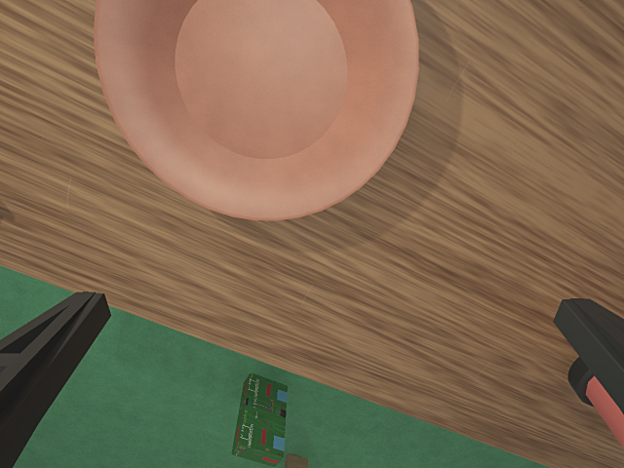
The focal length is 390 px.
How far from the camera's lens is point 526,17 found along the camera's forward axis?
0.250 meters

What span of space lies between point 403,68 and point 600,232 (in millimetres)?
231

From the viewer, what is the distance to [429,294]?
1.202 ft

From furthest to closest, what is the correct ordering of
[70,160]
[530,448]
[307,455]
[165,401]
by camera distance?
[307,455] > [165,401] > [530,448] > [70,160]

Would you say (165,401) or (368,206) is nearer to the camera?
(368,206)

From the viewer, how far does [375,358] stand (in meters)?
0.410

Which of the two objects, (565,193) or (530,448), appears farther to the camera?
(530,448)

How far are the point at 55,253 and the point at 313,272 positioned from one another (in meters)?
0.226

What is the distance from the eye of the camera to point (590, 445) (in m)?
0.493

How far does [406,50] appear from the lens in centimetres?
24.2

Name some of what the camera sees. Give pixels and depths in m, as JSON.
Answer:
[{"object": "plate", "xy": [259, 96], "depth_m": 0.270}]

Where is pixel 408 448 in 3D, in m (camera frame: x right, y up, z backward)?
(0.455, -1.018, -1.845)

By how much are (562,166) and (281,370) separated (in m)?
1.427

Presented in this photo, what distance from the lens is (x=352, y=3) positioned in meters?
0.237

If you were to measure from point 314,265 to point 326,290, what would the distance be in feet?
0.098

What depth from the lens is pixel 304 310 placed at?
37.5 cm

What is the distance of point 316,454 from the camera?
1.864m

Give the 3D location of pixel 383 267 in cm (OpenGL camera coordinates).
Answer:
(6.4, -3.0, -35.0)
